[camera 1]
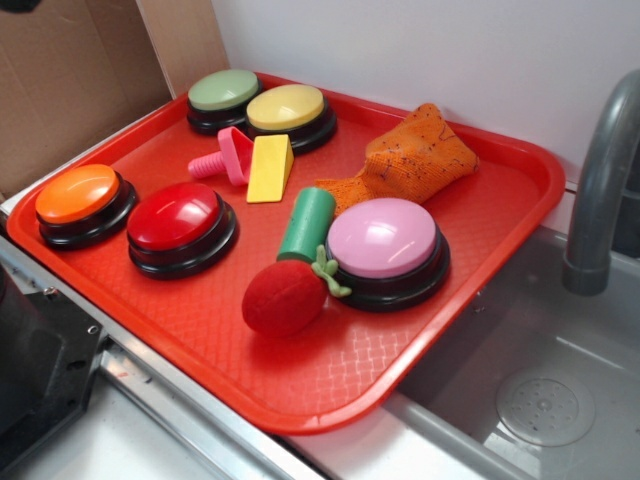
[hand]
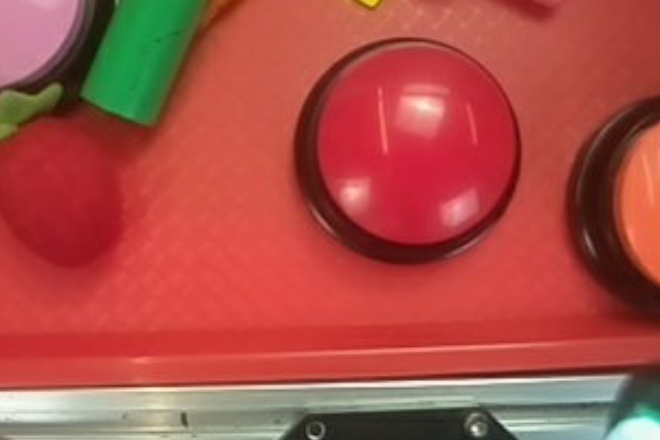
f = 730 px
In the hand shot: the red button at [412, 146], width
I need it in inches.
3.2 inches
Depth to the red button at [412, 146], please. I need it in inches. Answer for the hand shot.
10.0 inches
